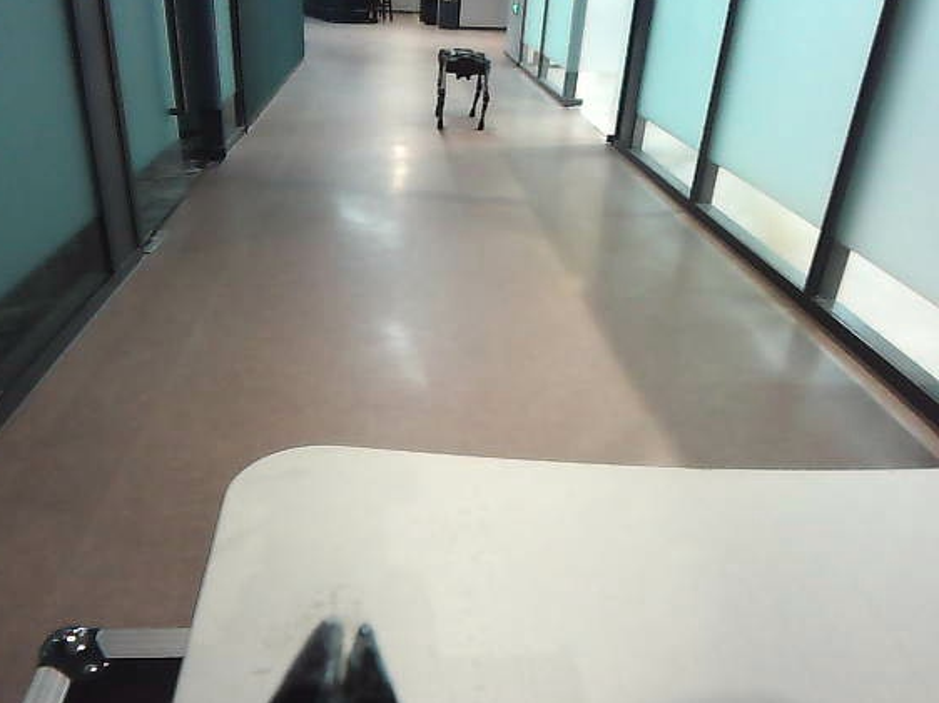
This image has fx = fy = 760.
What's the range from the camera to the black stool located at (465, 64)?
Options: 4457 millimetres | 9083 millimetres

4457 millimetres

